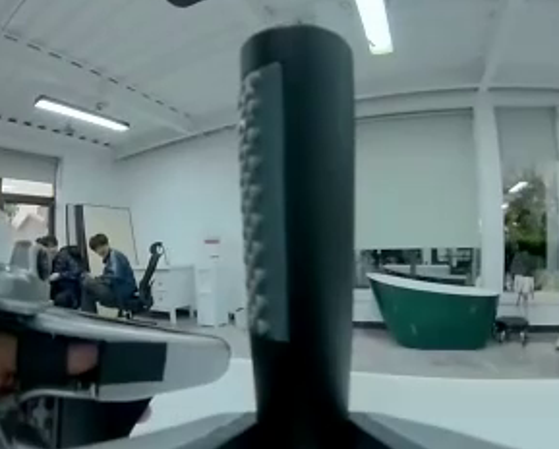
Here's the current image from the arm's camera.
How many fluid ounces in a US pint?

16 fluid ounces

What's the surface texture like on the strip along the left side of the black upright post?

It has a column of raised bumps running along its edge.

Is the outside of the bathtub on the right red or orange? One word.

Green

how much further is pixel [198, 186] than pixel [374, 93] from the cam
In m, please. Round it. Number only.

1.1

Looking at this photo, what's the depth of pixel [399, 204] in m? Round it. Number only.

3.1

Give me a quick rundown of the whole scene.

It's a bright white room seen from a gripper-mounted camera, with a dark upright post blocking the middle of the view. Two people are sitting at the left near a white cabinet, and a freestanding bathtub is on the right by the windows. Strip lights hang on the ceiling.

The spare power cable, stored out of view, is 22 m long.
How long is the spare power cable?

22 m

